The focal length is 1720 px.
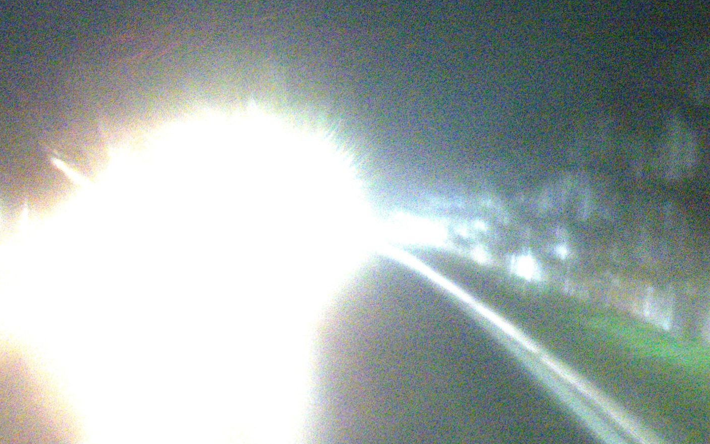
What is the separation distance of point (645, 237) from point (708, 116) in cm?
287

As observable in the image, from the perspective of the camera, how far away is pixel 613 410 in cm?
1287

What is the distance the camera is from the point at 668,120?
19986 mm

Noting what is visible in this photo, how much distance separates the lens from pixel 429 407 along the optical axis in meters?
13.2

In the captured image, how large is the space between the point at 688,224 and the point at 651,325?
3.93 ft

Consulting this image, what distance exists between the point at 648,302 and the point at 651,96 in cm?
306

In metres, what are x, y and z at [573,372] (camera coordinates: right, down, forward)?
(1.99, 1.36, 15.61)

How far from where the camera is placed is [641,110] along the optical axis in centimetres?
2194

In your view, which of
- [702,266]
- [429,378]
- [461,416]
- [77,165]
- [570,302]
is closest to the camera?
[461,416]

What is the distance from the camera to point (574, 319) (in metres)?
20.6

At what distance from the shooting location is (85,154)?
43908 mm

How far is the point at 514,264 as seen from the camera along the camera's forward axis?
35258 millimetres

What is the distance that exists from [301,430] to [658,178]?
365 inches

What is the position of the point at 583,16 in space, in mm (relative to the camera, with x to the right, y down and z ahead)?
(6768, -6049, 50946)

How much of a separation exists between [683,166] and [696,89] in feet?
3.35

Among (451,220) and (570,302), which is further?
(451,220)

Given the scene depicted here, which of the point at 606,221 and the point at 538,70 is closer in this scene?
the point at 606,221

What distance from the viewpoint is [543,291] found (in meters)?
26.4

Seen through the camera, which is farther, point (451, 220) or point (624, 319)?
point (451, 220)

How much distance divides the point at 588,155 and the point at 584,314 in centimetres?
587

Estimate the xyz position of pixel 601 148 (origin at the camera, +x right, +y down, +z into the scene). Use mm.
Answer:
(3663, -1091, 25572)

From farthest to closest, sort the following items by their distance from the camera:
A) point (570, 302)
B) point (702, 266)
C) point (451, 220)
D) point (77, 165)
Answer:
1. point (451, 220)
2. point (77, 165)
3. point (570, 302)
4. point (702, 266)

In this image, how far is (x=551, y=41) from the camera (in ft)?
195
